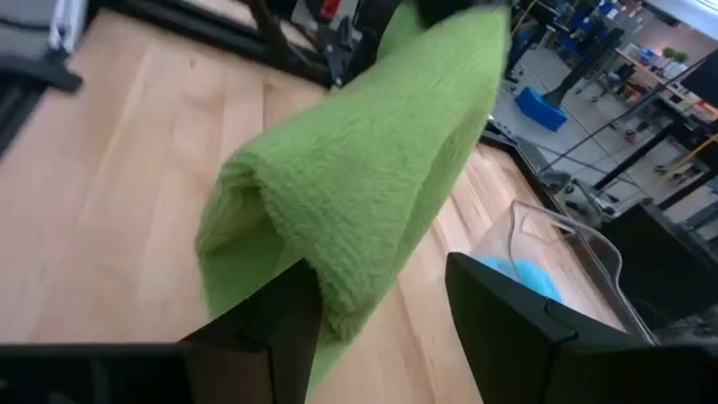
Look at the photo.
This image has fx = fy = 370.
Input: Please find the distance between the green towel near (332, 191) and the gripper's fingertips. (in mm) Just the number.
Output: 35
